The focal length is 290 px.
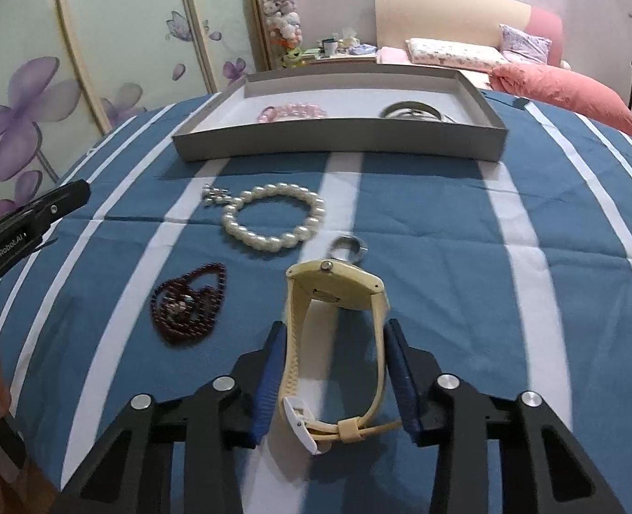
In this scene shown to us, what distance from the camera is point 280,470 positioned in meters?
0.100

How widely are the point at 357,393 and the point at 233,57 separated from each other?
1989 millimetres

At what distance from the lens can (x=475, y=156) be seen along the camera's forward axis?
0.691 ft

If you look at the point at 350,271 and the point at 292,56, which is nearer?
the point at 350,271

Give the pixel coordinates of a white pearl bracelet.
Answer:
[261, 243]

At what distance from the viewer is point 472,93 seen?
262 mm

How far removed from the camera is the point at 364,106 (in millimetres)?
304

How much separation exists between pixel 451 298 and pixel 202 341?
13.8 cm

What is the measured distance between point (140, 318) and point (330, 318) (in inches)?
4.91

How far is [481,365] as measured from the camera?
11.4 centimetres

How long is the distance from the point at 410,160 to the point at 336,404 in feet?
0.636

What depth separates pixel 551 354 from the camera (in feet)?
0.349

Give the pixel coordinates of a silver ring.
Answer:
(348,246)

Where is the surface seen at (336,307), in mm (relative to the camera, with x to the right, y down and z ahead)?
(11, 26, 148)

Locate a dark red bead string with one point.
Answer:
(190, 308)

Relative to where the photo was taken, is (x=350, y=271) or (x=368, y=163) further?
(x=368, y=163)

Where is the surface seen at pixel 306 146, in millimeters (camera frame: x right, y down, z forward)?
(-10, -98, 242)

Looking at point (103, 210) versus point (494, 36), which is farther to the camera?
point (494, 36)

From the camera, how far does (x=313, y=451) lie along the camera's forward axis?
3.60 inches

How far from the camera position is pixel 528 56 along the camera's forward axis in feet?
3.940

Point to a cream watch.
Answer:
(336, 286)
